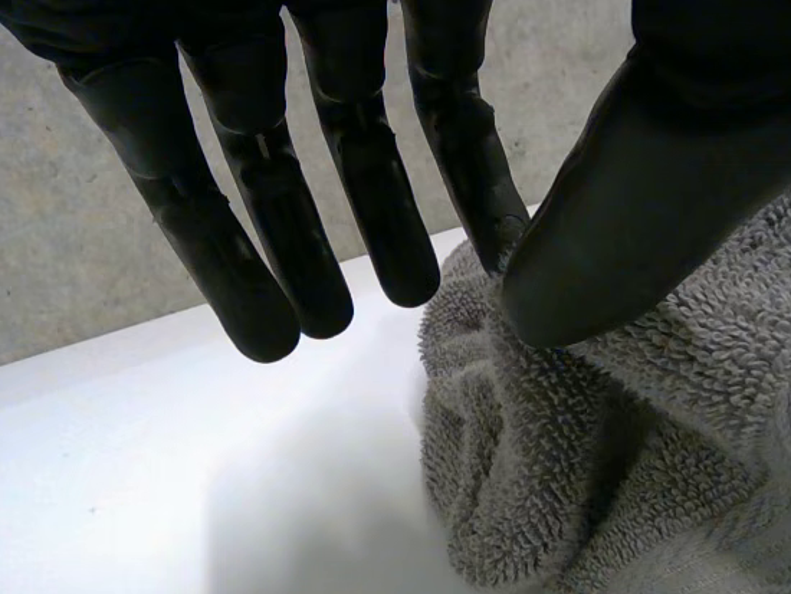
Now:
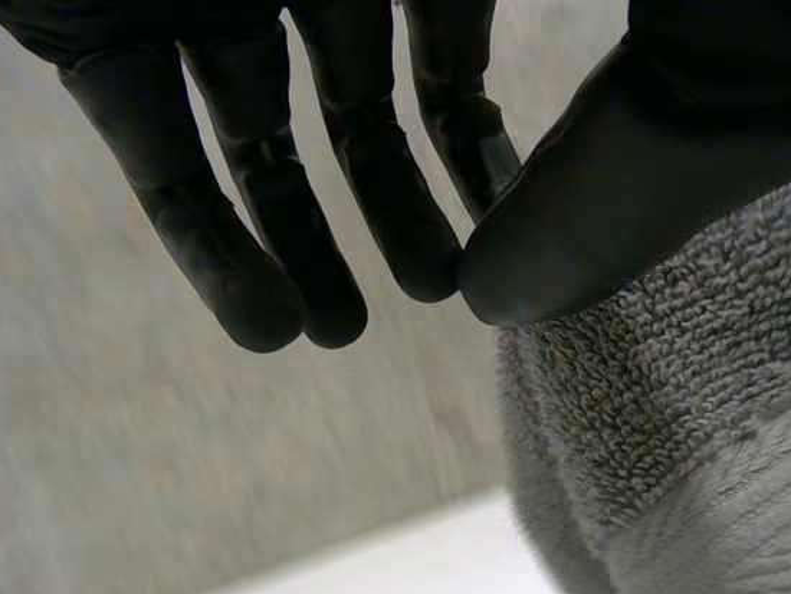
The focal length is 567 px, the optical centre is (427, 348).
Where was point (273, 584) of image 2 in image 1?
[179, 317]
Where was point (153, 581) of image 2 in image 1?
[48, 311]
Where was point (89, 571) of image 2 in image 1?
out of view
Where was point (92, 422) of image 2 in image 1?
out of view
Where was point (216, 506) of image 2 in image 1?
[110, 235]
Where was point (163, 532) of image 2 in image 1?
[52, 260]
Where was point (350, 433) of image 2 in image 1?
hidden
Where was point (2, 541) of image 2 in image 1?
out of view
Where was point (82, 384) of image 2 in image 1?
out of view
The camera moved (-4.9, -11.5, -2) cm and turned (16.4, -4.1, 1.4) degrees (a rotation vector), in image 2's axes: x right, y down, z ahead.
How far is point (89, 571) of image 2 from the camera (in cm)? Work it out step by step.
Match in image 1: out of view, so can't triangulate
Depth by eye ~ 58.9 cm
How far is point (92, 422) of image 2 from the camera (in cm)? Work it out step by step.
Match in image 1: out of view, so can't triangulate
Depth by eye ~ 58.2 cm
